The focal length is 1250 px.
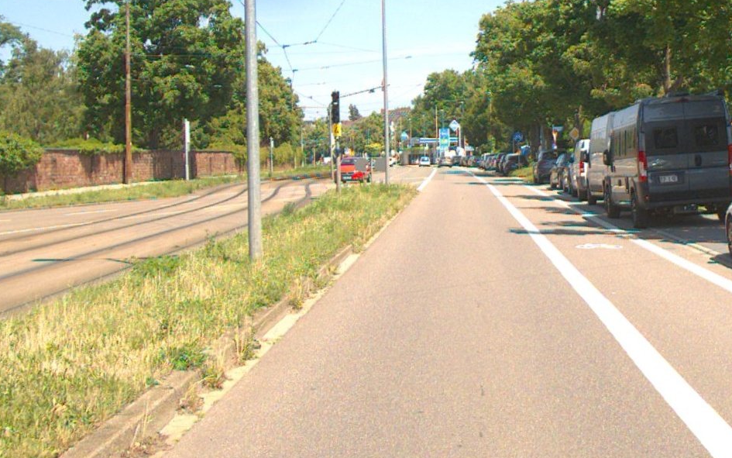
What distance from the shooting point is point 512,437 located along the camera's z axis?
22.6 ft

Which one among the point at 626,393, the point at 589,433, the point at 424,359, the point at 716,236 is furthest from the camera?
the point at 716,236

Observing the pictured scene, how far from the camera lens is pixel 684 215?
1021 inches

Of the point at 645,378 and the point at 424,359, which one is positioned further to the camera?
the point at 424,359

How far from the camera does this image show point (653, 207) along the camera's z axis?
2497 cm

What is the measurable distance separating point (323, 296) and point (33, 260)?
30.8ft

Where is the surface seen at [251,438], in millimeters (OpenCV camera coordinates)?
(-631, 1109, 7151)

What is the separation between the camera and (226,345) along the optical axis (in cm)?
913

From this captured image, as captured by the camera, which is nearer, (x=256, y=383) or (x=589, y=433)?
(x=589, y=433)

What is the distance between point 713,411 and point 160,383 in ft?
11.1

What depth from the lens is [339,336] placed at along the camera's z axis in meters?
10.9

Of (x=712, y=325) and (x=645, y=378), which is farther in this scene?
(x=712, y=325)

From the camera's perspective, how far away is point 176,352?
8533mm

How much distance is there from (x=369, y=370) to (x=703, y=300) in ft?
17.6

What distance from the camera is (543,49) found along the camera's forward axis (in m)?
60.0

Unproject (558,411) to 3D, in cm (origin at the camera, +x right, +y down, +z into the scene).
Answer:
(118, 106, 766)

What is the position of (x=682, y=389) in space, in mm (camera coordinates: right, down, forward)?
(2109, 1024, 8276)

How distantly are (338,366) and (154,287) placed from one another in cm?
401

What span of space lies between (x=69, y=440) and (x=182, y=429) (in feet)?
3.84

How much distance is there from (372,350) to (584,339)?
184cm

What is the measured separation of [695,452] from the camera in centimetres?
650

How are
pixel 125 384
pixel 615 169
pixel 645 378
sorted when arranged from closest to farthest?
pixel 125 384 → pixel 645 378 → pixel 615 169

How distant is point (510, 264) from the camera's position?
17797 millimetres
